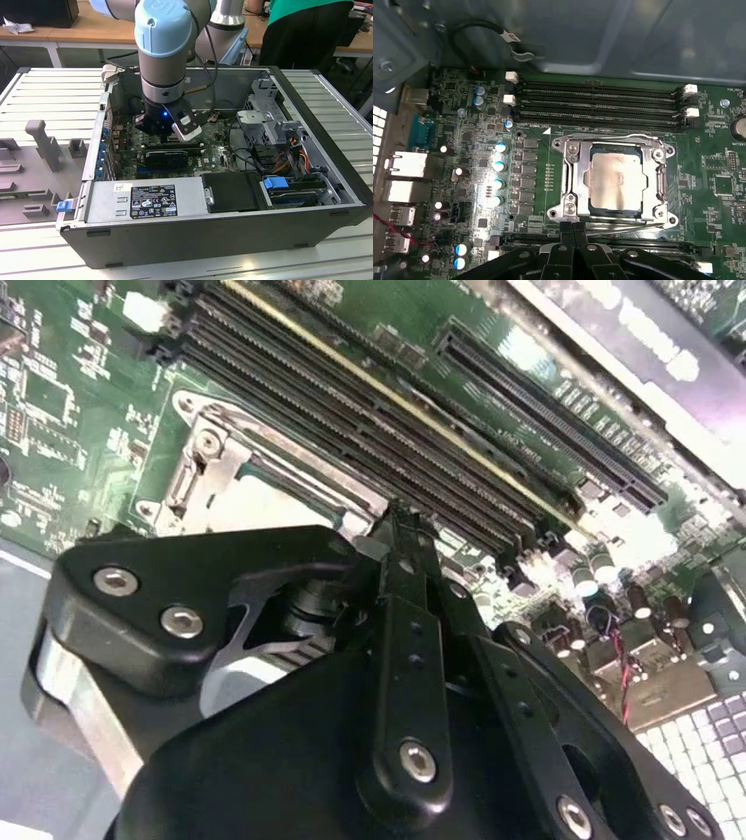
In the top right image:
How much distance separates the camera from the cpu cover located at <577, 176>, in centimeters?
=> About 18.4cm.
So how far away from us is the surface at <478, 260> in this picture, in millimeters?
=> About 172mm.
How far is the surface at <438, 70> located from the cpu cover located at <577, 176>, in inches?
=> About 5.9in.
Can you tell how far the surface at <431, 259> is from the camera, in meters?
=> About 0.166m.
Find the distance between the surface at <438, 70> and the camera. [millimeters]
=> About 204mm.
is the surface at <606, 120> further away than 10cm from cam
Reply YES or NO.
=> YES.
